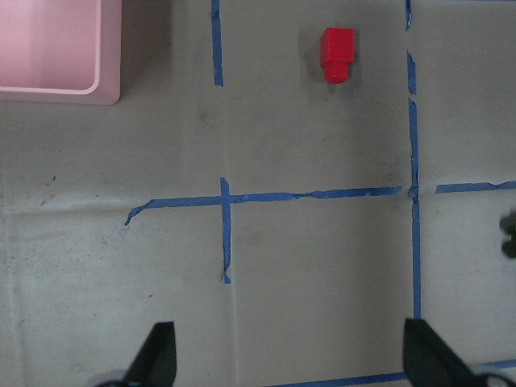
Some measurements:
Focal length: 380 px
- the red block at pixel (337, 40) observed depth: 16.6 in
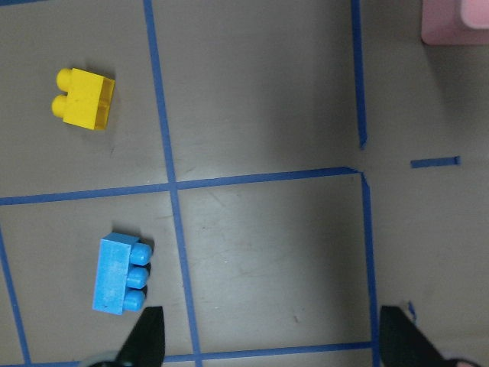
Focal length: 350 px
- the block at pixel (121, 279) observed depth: 17.3 in
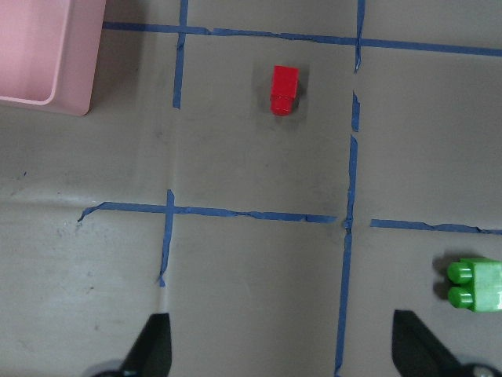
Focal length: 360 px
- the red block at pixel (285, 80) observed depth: 17.8 in
